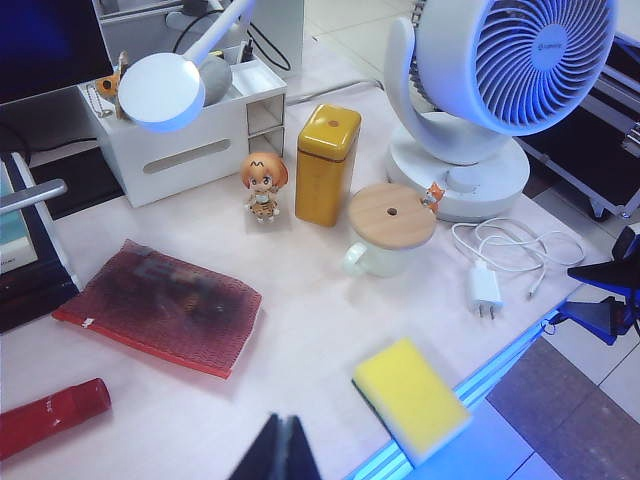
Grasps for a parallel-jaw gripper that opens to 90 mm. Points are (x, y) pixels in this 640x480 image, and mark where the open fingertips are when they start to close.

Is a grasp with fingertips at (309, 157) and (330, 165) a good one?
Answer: No

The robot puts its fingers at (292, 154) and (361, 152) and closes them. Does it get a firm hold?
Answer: Yes

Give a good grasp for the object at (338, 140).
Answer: [[295, 136], [362, 156]]

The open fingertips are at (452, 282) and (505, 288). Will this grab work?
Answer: Yes

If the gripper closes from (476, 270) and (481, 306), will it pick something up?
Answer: No

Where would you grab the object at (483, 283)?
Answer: [[456, 286], [500, 289]]

